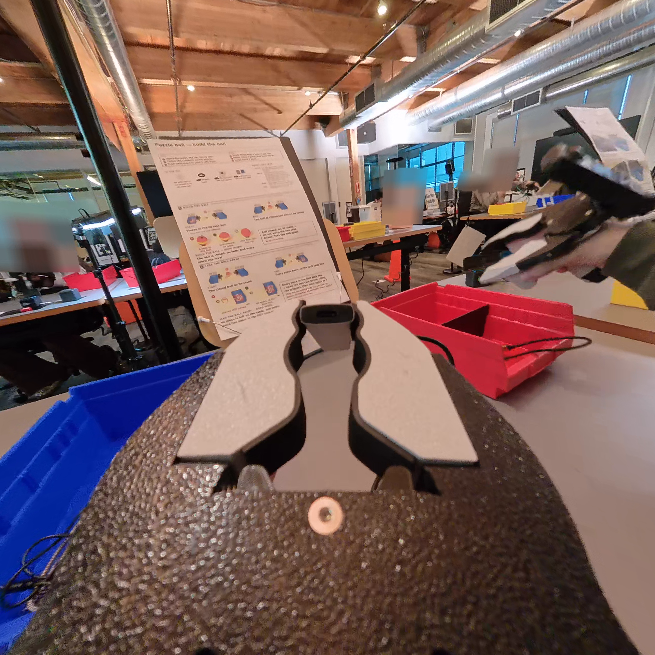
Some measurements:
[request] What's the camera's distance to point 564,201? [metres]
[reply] 0.38
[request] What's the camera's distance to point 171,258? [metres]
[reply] 1.75
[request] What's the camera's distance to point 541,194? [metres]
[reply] 3.07
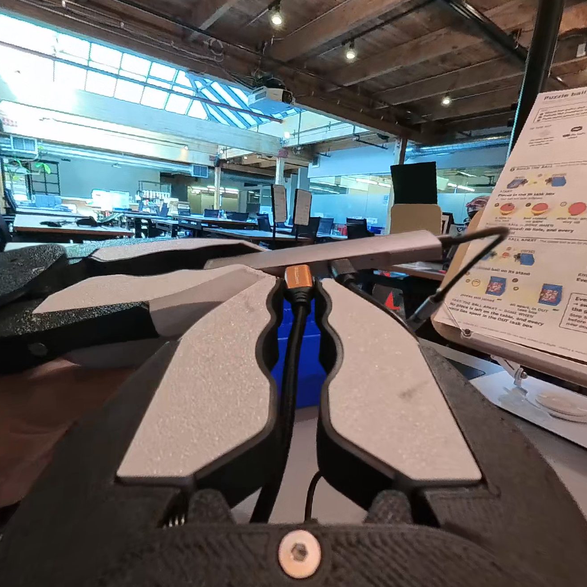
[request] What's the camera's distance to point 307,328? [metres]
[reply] 0.56
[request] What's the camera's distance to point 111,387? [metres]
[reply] 0.15
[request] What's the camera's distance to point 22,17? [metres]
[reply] 4.11
